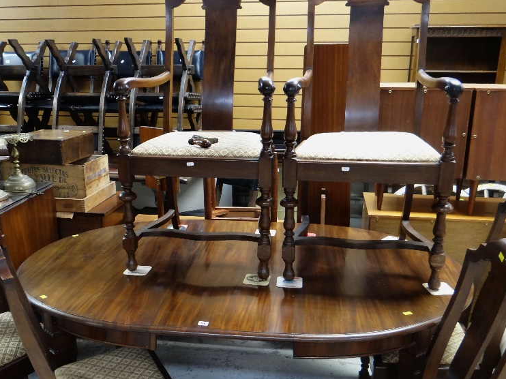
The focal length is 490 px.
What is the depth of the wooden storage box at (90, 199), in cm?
291.0
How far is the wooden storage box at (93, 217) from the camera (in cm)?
295.3
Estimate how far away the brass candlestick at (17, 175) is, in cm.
257.8
